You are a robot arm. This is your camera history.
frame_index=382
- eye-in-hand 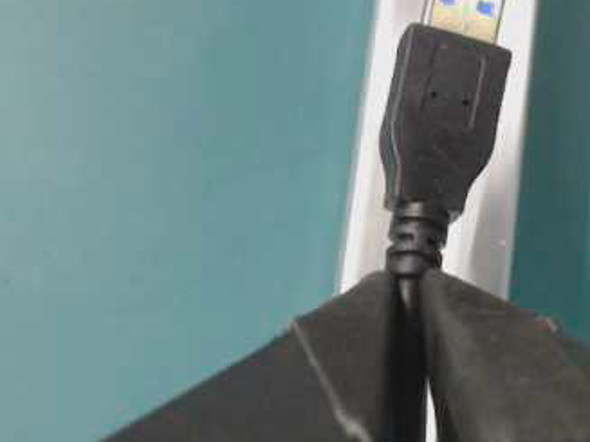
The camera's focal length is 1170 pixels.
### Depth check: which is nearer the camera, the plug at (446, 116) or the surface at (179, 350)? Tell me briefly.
Should be the plug at (446, 116).

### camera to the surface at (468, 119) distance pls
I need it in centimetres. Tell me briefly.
The camera is 16.1 centimetres from the surface at (468, 119).

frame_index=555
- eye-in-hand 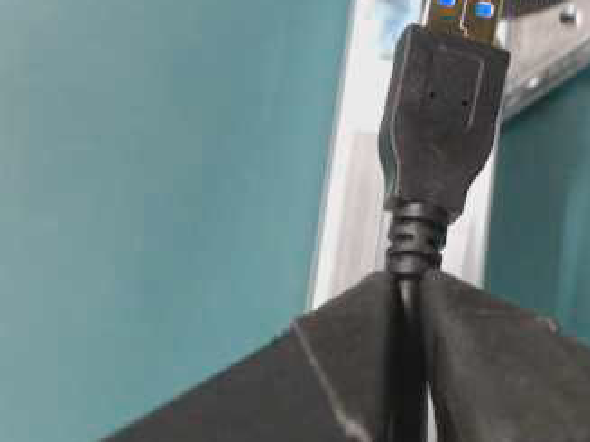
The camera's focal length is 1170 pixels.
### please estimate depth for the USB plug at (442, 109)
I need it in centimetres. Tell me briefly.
It's about 16.1 centimetres away.

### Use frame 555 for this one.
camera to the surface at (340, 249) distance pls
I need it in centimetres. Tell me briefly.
20.9 centimetres or so.

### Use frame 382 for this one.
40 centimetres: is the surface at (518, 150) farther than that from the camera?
no

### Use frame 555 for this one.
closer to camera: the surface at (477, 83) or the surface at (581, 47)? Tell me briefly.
Should be the surface at (477, 83).

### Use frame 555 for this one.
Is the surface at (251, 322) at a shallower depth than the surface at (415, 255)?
no

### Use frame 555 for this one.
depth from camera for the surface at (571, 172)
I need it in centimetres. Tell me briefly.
Close to 23.9 centimetres.

